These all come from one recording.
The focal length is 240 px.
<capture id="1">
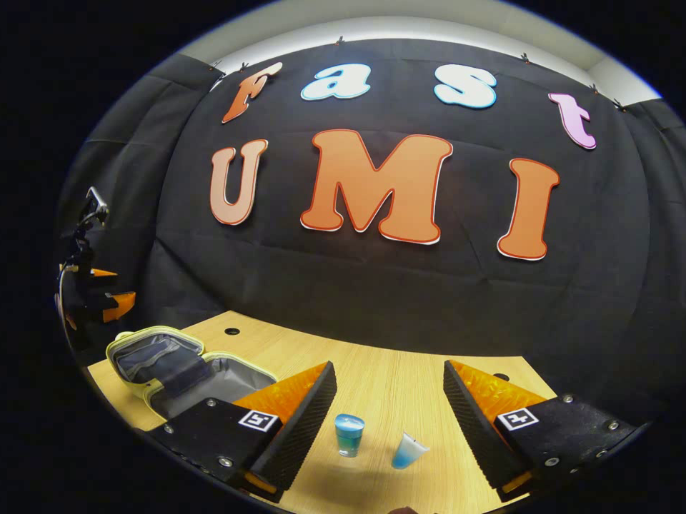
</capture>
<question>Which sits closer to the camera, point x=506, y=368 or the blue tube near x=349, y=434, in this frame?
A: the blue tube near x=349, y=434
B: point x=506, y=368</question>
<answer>A</answer>
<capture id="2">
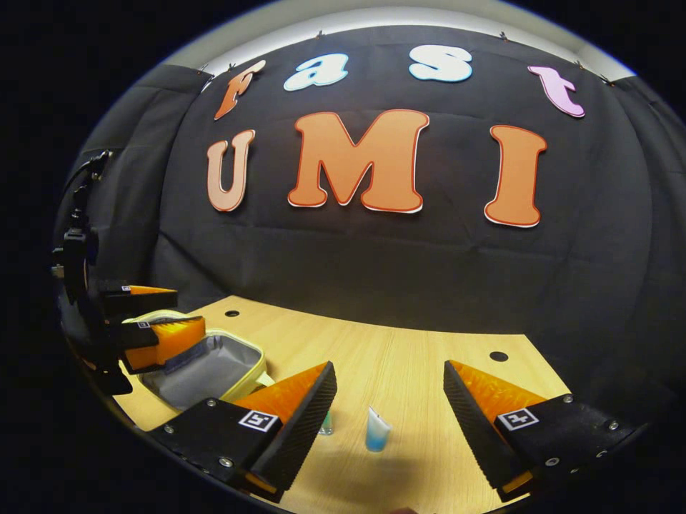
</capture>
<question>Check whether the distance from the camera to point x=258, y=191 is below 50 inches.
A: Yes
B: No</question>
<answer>A</answer>
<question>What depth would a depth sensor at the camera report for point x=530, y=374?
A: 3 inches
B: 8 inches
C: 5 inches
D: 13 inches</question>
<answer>D</answer>
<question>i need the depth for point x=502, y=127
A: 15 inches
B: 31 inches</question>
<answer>A</answer>
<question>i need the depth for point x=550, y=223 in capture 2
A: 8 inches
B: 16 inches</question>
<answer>B</answer>
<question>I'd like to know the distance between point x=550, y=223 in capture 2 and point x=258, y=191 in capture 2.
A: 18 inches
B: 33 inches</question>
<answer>B</answer>
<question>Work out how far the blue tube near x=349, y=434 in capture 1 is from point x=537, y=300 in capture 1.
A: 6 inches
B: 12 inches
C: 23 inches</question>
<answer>C</answer>
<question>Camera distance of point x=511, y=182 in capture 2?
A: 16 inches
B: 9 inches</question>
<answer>A</answer>
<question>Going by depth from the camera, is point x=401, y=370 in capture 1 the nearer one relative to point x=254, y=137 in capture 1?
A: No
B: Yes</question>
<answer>B</answer>
